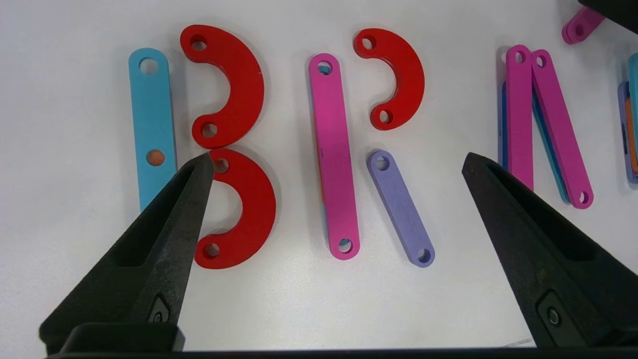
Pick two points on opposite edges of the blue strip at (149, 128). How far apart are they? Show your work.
Real size ≈ 2.1 cm
Endpoints: (133, 130), (173, 126)
Size in the image = √((173 − 133)² + (130 − 126)²) = 40 px
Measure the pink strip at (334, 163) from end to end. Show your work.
Real size ≈ 13.3 cm
Endpoints: (322, 53), (345, 259)
Size in the image = √((345 − 322)² + (259 − 53)²) = 207 px
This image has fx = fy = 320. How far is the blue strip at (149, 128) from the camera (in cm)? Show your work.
Depth = focal length × real size / size in the image = 320 × 2.1 / 40 = 16.8 cm
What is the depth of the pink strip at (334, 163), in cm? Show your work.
Depth = focal length × real size / size in the image = 320 × 13.3 / 207 = 20.6 cm
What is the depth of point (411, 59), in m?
0.221
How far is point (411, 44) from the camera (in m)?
0.229
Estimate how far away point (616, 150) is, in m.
0.276
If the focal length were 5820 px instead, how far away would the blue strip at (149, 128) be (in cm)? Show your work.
Depth = focal length × real size / size in the image = 5820 × 2.1 / 40 = 305.6 cm
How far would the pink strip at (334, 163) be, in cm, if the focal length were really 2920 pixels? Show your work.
Depth = focal length × real size / size in the image = 2920 × 13.3 / 207 = 187.6 cm
